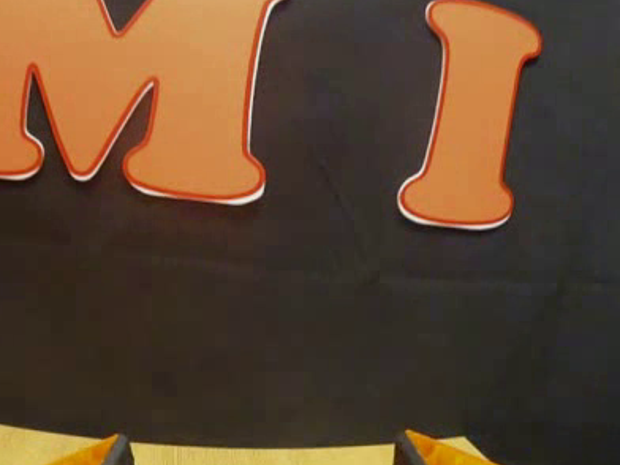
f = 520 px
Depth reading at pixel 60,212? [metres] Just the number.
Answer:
0.486
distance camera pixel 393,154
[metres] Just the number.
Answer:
0.537
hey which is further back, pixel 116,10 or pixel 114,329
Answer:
pixel 114,329
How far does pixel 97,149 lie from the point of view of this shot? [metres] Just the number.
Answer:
0.472
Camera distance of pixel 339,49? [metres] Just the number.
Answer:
0.493
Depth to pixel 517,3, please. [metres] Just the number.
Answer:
0.516
